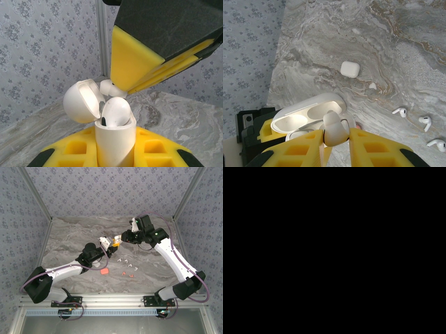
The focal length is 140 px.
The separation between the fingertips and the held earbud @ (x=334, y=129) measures 1 centimeter.
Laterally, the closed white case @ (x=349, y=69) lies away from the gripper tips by 4 centimeters to the right.
